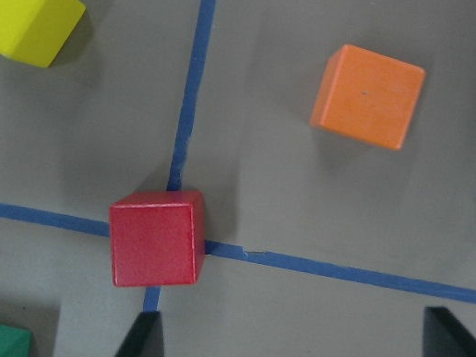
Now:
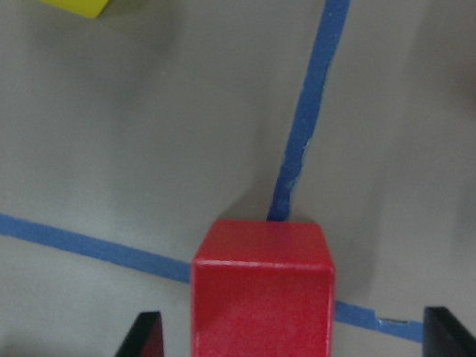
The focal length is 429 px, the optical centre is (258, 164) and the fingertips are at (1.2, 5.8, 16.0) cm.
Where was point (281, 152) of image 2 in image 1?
[172, 146]
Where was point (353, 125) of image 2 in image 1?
[216, 126]
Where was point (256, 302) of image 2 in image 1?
[149, 230]
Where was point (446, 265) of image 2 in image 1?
[283, 211]
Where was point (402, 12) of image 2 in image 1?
[238, 56]
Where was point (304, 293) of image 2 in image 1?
[177, 221]
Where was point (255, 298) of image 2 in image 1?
[148, 227]
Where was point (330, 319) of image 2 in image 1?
[194, 236]
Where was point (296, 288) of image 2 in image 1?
[172, 218]
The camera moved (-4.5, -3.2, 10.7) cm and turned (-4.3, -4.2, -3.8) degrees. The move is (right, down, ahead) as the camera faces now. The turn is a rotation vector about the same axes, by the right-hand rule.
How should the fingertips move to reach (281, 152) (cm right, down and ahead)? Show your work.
Match in image 1: (172, 146)
Lens distortion: small
Without the rotation = (172, 146) rotated by (4.3, 4.2, 3.8) degrees = (206, 109)
Disparity in x = 206 - 281 = -75 px
Pixels from centre = 206 - 258 = -52 px
Depth = (focal length × move right - pixels from centre × move ahead) / disparity = (429 × (-4.5) - (-52) × 10.7) / (-75) = (-1930.5 - (-556.4)) / (-75) = -1374.1 / (-75) = 18.3 cm
Right of the camera = (x - centre x) × depth / focal length = (281 - 258) × 18.3 / 429 = 1.0 cm
Down from the camera = (y - centre y) × depth / focal length = (152 - 164) × 18.3 / 429 = -0.5 cm
Offset = (right, down, depth) - fingertips = (1.0, -0.5, 18.3) - (1.2, 5.8, 16.0) = (-0.2, -6.3, 2.3) cm
Between the fingers? no
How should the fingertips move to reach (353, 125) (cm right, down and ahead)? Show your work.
Match in image 1: (216, 126)
Lens distortion: small
Without the rotation = (216, 126) rotated by (4.3, 4.2, 3.8) degrees = (251, 92)
Disparity in x = 251 - 353 = -102 px
Pixels from centre = 251 - 258 = -7 px
Depth = (focal length × move right - pixels from centre × move ahead) / disparity = (429 × (-4.5) - (-7) × 10.7) / (-102) = (-1930.5 - (-74.9)) / (-102) = -1855.6 / (-102) = 18.2 cm
Right of the camera = (x - centre x) × depth / focal length = (353 - 258) × 18.2 / 429 = 4.0 cm
Down from the camera = (y - centre y) × depth / focal length = (125 - 164) × 18.2 / 429 = -1.7 cm
Offset = (right, down, depth) - fingertips = (4.0, -1.7, 18.2) - (1.2, 5.8, 16.0) = (2.8, -7.5, 2.2) cm
Between the fingers? no
